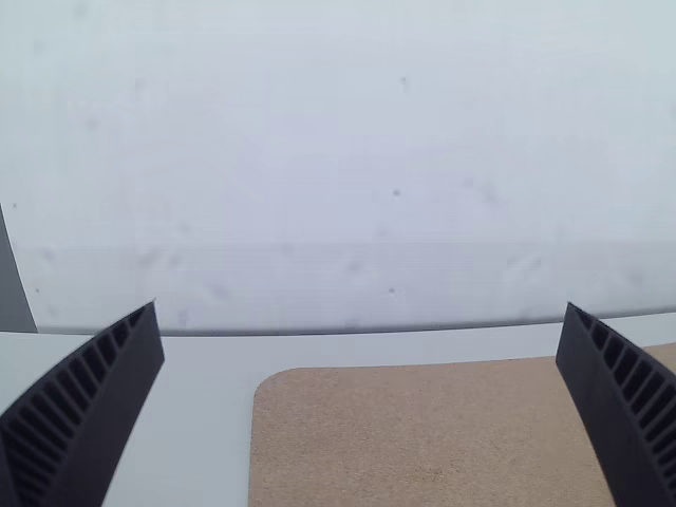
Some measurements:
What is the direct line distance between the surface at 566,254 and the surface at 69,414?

81.2 centimeters

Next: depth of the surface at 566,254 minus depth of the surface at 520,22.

19.8 centimeters

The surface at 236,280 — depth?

79.1 centimeters

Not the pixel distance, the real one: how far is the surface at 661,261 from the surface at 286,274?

60.0 centimeters

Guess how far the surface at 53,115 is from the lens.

62.8 centimeters

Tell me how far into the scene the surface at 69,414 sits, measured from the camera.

8.7 centimeters

